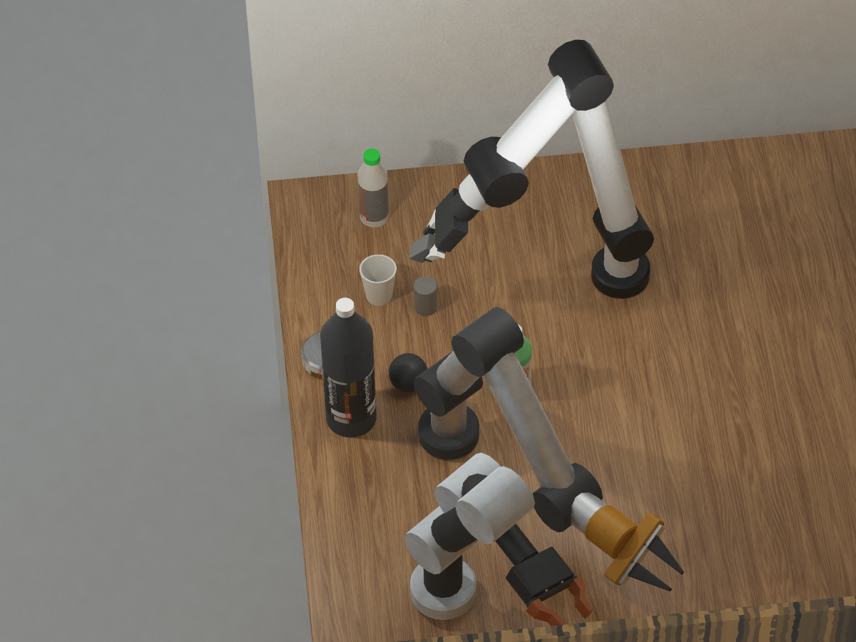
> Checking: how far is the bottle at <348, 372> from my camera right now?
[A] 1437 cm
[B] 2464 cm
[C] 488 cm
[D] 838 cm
C
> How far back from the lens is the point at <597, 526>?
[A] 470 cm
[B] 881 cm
A
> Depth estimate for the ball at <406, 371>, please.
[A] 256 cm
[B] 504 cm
B
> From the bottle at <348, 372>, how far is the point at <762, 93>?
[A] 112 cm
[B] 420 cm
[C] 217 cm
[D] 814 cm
A
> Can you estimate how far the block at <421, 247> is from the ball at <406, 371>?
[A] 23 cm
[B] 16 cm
A
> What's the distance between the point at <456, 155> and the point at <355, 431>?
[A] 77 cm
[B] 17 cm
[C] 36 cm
A
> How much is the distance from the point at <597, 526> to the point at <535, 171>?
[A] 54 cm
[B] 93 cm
B
